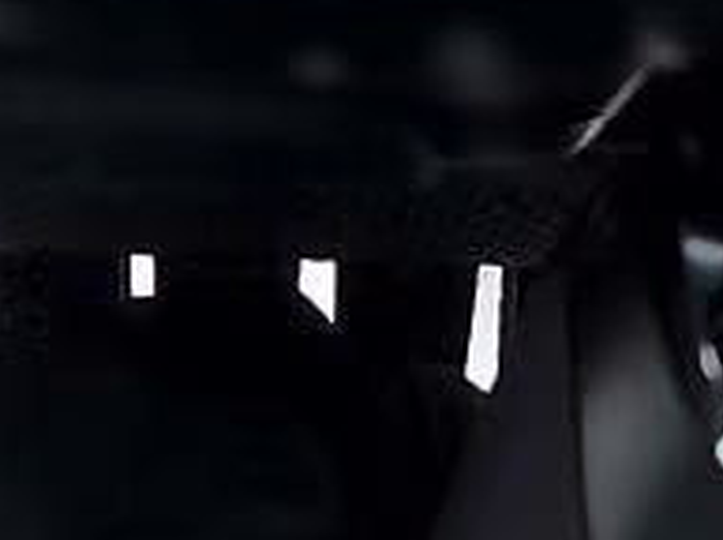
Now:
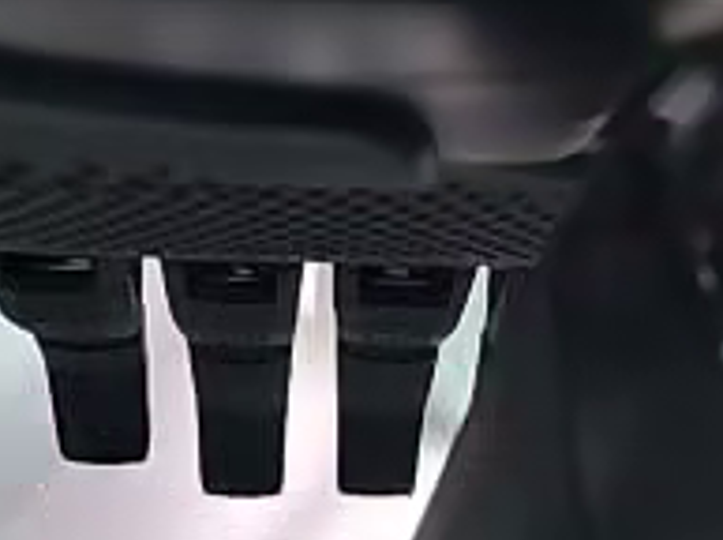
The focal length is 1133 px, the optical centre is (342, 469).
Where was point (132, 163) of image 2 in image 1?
on the gripper
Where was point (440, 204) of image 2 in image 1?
on the gripper
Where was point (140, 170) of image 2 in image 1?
on the gripper
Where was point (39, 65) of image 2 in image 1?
on the gripper
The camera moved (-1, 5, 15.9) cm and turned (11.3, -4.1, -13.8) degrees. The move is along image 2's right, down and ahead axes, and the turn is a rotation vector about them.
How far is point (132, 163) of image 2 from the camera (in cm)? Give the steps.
Match in image 1: it moves with the camera, so can't triangulate
Depth by eye ≈ 7.2 cm
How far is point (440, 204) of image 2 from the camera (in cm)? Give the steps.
Match in image 1: it moves with the camera, so can't triangulate
Depth by eye ≈ 7.7 cm
